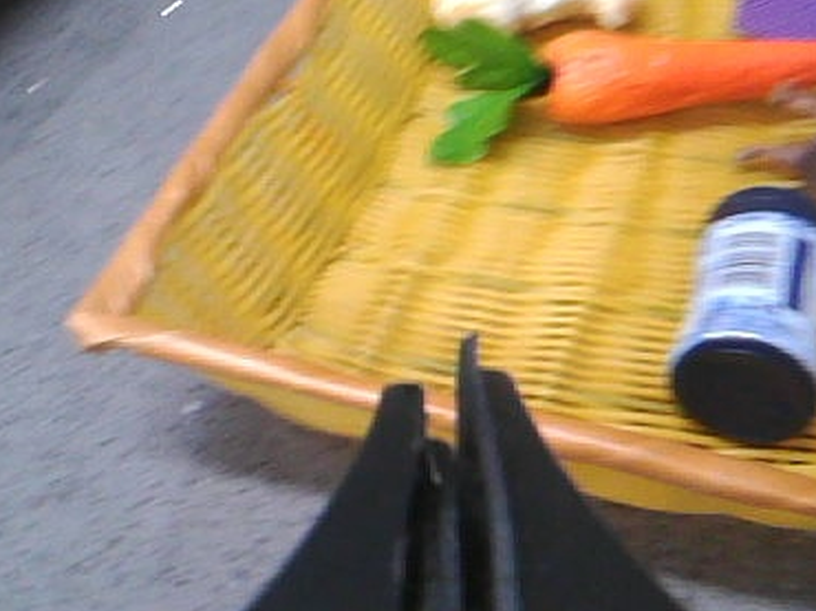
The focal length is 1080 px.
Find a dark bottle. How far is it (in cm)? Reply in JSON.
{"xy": [757, 314], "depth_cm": 32.9}
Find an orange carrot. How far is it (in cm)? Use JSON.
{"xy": [702, 78], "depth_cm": 45.5}
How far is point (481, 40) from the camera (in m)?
0.464
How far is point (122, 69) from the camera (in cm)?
51.9
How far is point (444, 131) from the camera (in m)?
0.472
